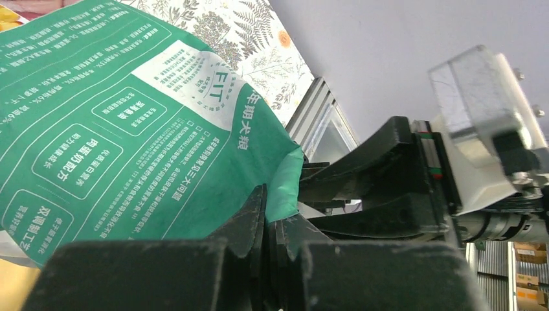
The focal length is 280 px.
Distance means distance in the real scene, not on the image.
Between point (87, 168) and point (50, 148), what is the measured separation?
0.70 inches

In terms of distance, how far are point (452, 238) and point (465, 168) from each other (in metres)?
0.038

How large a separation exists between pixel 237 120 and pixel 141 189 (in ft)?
0.201

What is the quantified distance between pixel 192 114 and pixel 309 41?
564 mm

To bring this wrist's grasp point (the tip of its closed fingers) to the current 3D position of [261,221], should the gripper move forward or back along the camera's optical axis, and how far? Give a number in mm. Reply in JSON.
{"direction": "back", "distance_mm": 54}

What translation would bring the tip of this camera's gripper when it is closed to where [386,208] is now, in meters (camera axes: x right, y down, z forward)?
(0.067, 0.011, 0.014)

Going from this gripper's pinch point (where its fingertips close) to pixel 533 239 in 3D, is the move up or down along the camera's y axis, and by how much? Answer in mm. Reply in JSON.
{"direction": "down", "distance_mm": 36}

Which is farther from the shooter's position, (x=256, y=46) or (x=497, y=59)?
(x=256, y=46)

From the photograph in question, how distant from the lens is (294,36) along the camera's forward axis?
2.135 feet

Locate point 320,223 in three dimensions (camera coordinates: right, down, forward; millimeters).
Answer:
(32, 46, 199)

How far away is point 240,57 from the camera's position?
1.708 ft

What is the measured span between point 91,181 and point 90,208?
0.040 feet

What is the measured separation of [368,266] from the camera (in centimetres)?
3.2

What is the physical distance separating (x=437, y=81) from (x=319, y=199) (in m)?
0.136

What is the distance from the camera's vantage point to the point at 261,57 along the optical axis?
561mm

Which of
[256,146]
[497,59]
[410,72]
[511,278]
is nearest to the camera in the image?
[497,59]

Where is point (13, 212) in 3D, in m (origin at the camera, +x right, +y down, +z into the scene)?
(-0.113, 0.023, 0.118)

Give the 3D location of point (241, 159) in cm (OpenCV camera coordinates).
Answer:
(-1.9, 0.0, 15.2)

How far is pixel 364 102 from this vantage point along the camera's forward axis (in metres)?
0.715

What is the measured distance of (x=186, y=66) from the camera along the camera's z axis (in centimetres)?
17.4

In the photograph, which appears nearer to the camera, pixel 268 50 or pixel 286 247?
pixel 286 247

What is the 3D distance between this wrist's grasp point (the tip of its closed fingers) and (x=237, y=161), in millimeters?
26

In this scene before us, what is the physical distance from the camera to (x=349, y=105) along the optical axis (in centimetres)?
74.2

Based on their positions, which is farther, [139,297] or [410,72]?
[410,72]

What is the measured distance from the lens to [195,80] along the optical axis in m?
0.171

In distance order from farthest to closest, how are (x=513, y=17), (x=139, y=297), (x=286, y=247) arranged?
(x=513, y=17) > (x=286, y=247) > (x=139, y=297)

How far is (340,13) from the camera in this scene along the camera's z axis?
572 millimetres
